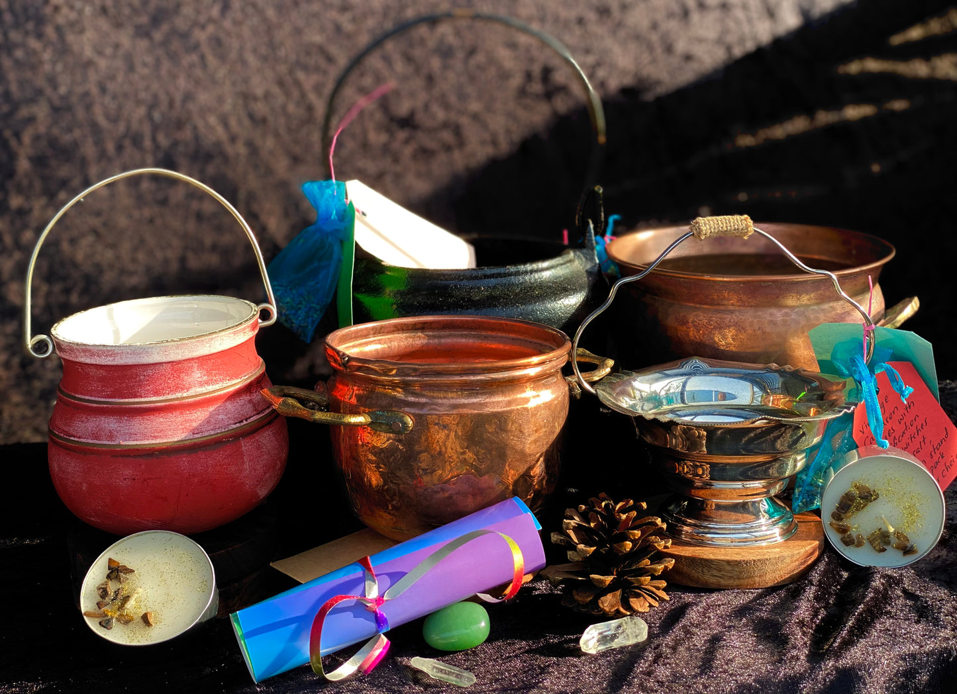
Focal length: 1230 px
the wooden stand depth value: 53.1 centimeters
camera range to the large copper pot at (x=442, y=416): 51.1 centimeters
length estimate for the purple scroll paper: 13.0 centimeters
